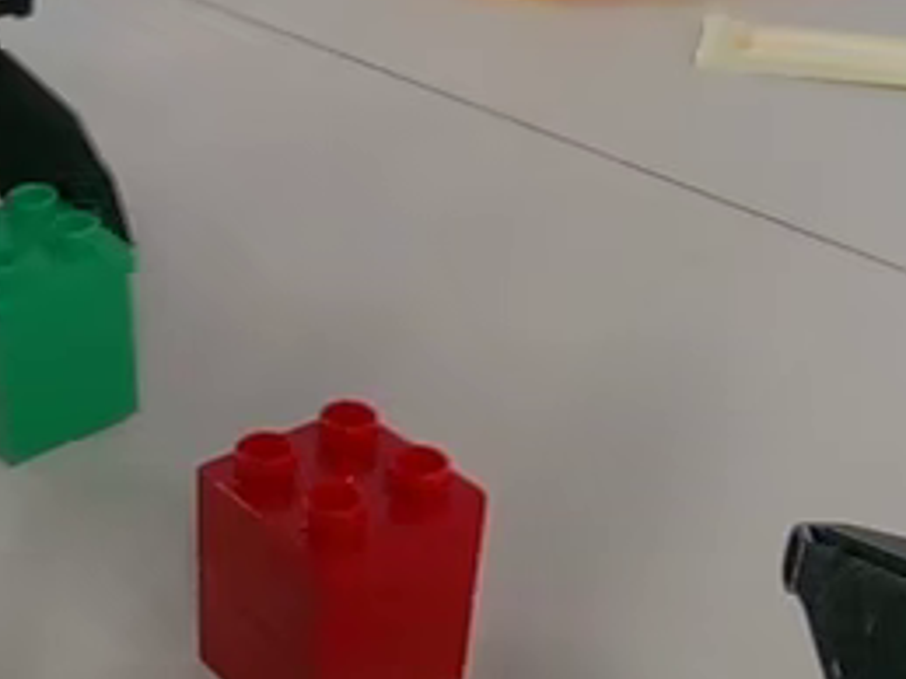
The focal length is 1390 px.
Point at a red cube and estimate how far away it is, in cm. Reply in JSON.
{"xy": [337, 533], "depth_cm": 20.1}
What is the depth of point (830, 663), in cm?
10.0
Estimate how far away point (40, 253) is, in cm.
27.4
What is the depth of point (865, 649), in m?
0.09
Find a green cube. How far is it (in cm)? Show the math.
Pixel: (43, 376)
Endpoints: (33, 187), (33, 456)
Size in the image = 456 - 187 = 269 px
Actual size ≈ 5.5 cm
Distance = focal length · actual size / size in the image = 1390 · 5.5 / 269 = 28.4 cm
